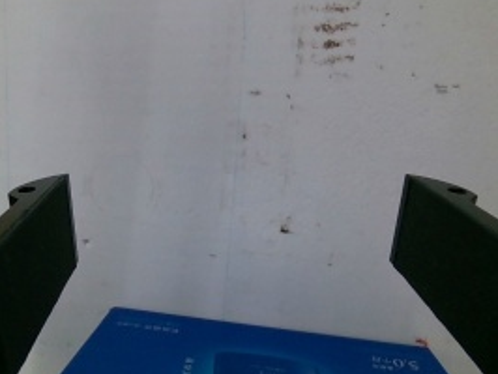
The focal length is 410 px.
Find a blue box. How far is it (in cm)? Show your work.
Pixel: (158, 363)
Endpoints: (73, 360), (435, 360)
Apparent span = 435 - 73 = 362 px
Real span ≈ 24.9 cm
Distance from the camera = focal length × real span / apparent span = 410 × 24.9 / 362 = 28.2 cm
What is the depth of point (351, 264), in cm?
30.0
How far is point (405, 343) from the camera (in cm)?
30.6
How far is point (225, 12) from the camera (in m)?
0.282
